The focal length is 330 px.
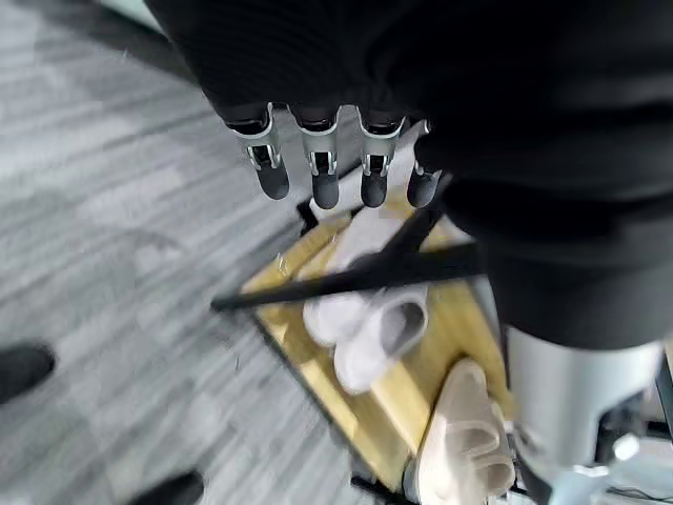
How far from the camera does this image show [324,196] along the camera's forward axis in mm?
196

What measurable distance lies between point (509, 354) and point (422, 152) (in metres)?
0.050

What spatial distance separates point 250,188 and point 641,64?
71.3 cm

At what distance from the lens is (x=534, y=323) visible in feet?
0.212

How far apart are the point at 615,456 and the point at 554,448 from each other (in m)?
0.012

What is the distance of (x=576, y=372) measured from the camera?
0.065m

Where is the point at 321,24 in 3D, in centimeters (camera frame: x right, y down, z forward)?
(-0.3, -3.7, 4.9)

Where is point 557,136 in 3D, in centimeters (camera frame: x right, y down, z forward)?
(2.8, -1.8, 4.4)

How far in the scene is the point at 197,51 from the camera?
0.204 feet

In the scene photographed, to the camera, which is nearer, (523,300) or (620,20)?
(620,20)

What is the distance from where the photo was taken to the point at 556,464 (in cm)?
8.5

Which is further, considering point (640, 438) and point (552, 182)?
point (640, 438)

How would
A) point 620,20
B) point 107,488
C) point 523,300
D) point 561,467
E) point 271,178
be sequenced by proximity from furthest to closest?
point 107,488, point 271,178, point 561,467, point 523,300, point 620,20

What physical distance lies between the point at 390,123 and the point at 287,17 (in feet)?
0.248

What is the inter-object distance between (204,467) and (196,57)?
2.127 ft

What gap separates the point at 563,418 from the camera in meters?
0.071

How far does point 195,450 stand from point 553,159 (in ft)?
2.165

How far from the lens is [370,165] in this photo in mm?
163

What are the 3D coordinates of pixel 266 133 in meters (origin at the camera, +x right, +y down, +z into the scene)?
(-0.030, -0.054, 0.130)

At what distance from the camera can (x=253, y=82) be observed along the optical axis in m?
0.067

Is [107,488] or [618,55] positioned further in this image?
[107,488]

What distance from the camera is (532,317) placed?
64 millimetres

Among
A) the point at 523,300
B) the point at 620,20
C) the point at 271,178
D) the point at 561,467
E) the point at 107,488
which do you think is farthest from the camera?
the point at 107,488
